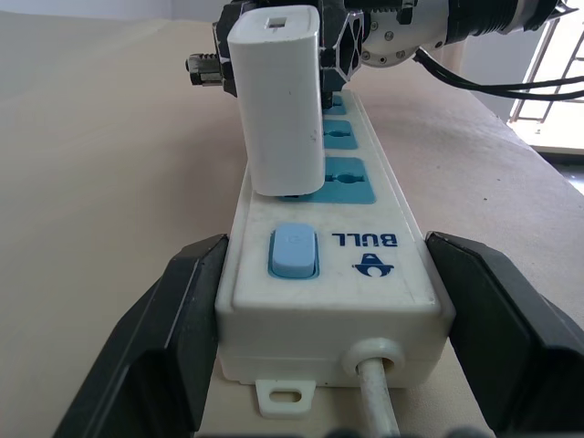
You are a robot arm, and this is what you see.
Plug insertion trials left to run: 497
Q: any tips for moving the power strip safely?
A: Hold it by the sides of its body and don't pull on the cord.
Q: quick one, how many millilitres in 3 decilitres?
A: 3 decilitres is 300 millilitres.
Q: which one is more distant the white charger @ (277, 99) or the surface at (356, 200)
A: My answer is the surface at (356, 200).
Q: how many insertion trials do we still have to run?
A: There are 497 insertion trials left to run.
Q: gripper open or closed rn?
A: Partly open, jaws around the strip
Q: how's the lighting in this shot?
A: Fairly even and a bit dim
